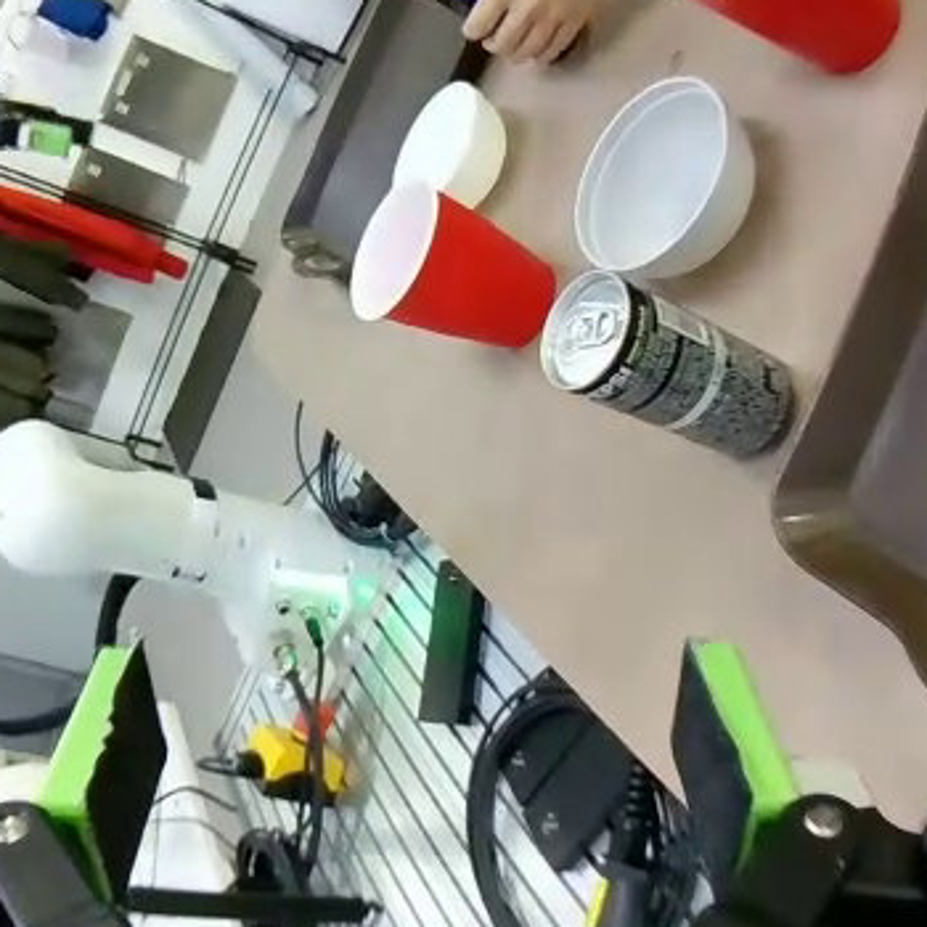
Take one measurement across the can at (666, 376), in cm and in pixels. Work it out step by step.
Physical size ≈ 4.9 cm
Endpoints: (649, 421), (692, 312)
Size in the image = √((692 - 649)² + (421 - 312)²) = 117 px
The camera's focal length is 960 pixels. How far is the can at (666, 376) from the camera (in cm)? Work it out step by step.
Distance from the camera = focal length · physical size / size in the image = 960 · 4.9 / 117 = 40.2 cm
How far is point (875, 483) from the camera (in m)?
0.36
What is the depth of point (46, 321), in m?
4.25
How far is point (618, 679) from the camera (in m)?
0.46
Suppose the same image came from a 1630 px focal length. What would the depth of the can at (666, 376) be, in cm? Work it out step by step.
Distance from the camera = focal length · physical size / size in the image = 1630 · 4.9 / 117 = 68.3 cm
